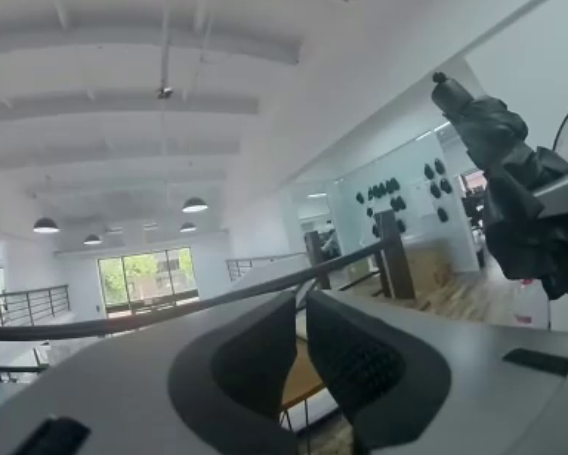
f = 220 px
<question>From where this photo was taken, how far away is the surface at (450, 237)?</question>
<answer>2.961 m, roughly.</answer>
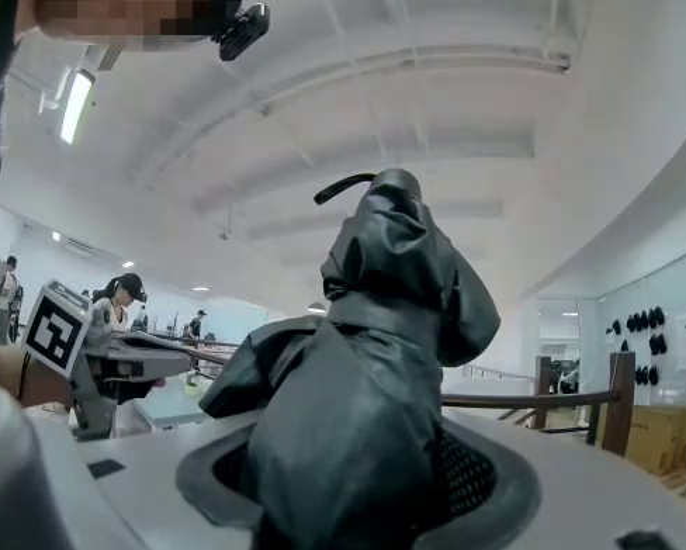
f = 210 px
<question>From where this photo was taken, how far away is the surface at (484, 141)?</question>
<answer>1.954 m, roughly.</answer>
